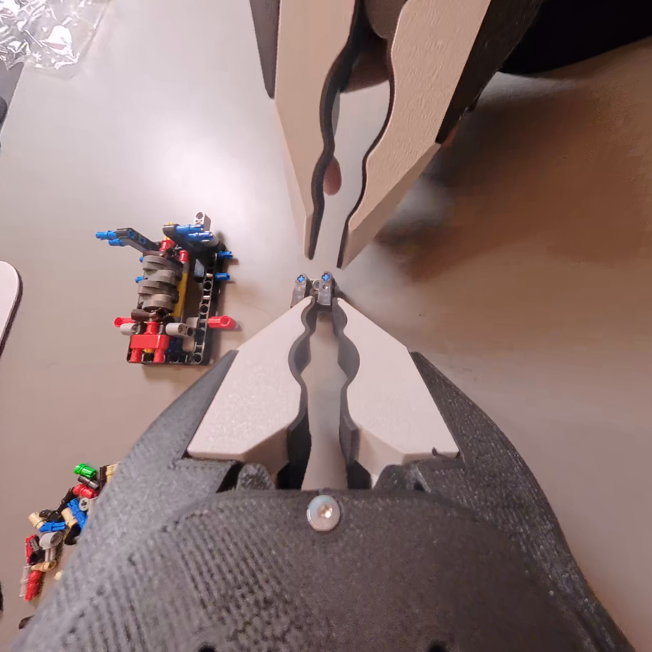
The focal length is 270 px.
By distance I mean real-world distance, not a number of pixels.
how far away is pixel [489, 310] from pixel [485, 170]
0.091 m
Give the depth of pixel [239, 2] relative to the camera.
0.243 m
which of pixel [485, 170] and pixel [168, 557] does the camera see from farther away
pixel [485, 170]
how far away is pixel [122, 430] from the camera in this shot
0.183 m
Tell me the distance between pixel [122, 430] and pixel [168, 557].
0.180 m
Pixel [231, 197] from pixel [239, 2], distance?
0.195 m
